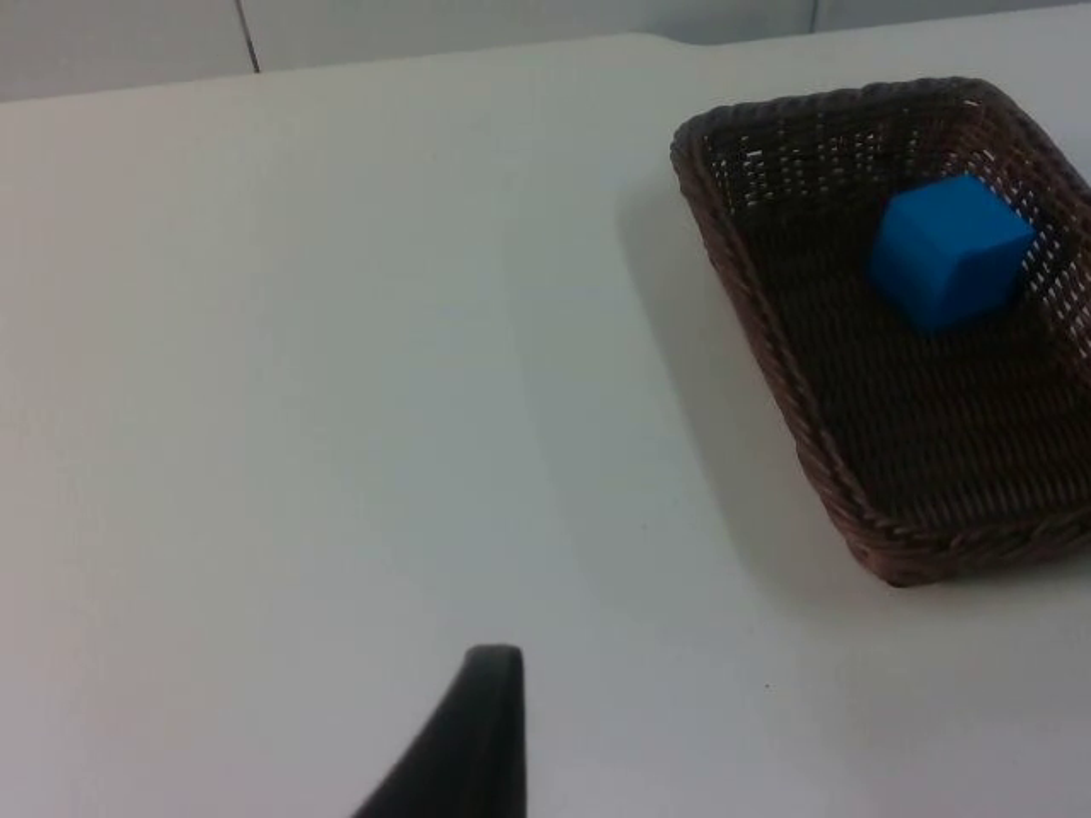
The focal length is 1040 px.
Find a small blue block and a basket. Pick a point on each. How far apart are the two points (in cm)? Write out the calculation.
Small blue block: pixel (952, 246), depth: about 49.8 cm
Basket: pixel (945, 443), depth: about 49.1 cm
Difference in the image plane: about 9.4 cm
Depth difference = 49.8 - 49.1 = 0.7 cm
Distance = sqrt(difference in the image plane^2 + depth difference^2) = sqrt(9.4^2 + 0.7^2) = 9.4 cm
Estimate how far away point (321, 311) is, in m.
0.585
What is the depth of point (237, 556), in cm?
48.0
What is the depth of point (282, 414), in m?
0.535
